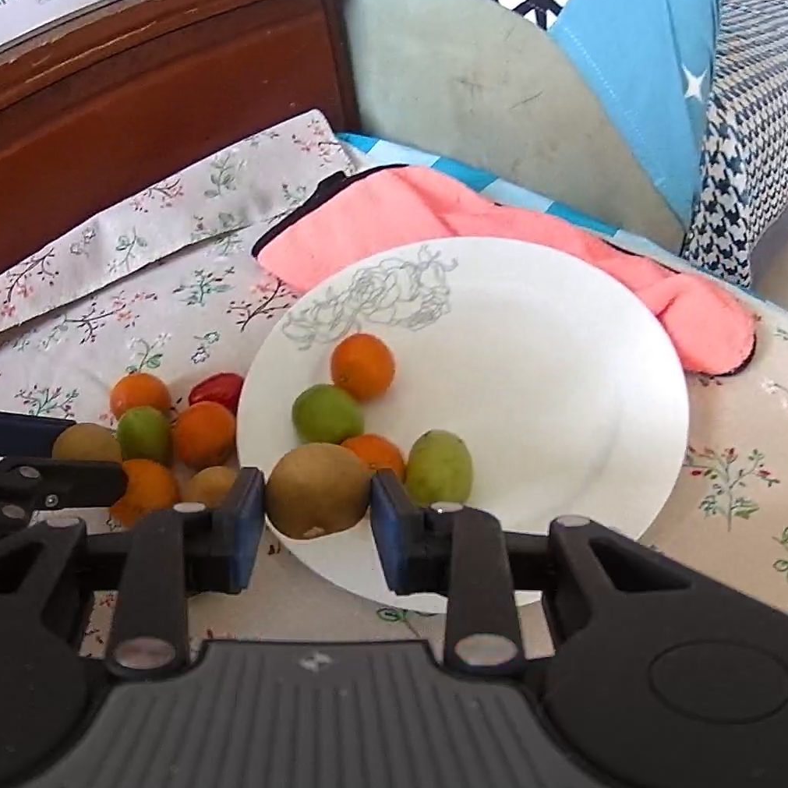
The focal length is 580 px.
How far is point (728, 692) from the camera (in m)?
0.041
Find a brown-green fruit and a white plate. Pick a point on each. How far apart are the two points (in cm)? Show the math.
Brown-green fruit: pixel (319, 484), depth ≈ 13.4 cm
White plate: pixel (523, 351), depth ≈ 26.8 cm
Difference in the image plane ≈ 10.4 cm
Depth difference = 26.8 − 13.4 = 13.4 cm
Total distance = √(difference in the image plane² + depth difference²) = √(10.4² + 13.4²) = 17.0 cm
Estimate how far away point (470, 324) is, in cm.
28.6
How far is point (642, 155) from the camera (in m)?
0.307
